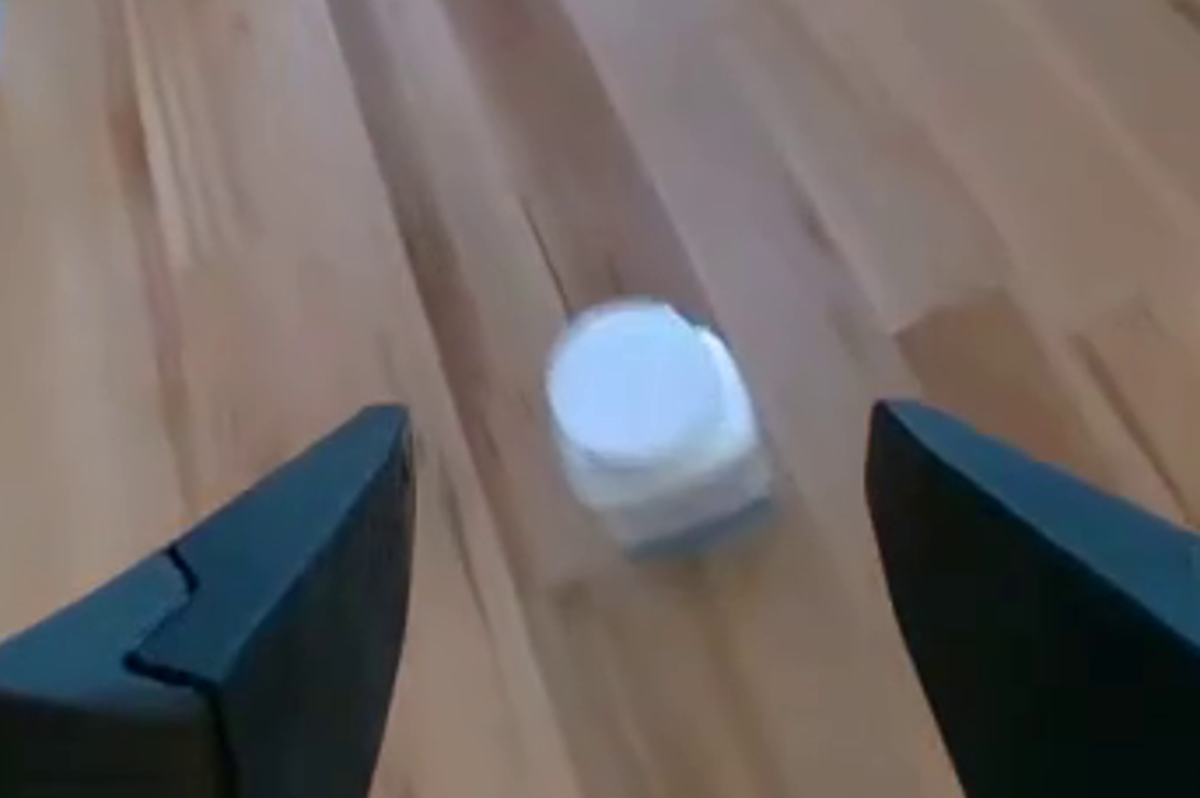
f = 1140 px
To grasp the white bottle at (648,425), the gripper must open about two inches.
From where the picture was taken, the white bottle at (648,425) is about ten inches away.
